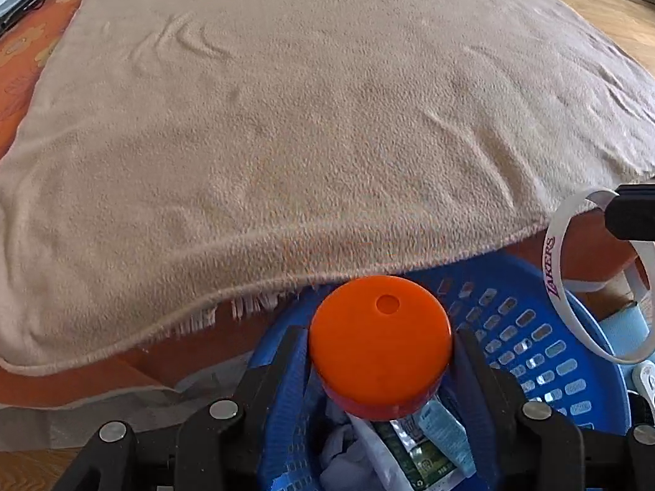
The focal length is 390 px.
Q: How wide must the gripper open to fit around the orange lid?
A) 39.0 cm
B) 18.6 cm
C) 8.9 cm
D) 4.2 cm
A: D
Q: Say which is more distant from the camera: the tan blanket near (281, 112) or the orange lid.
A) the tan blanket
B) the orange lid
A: A
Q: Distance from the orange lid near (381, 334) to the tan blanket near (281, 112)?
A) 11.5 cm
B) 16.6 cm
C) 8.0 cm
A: B
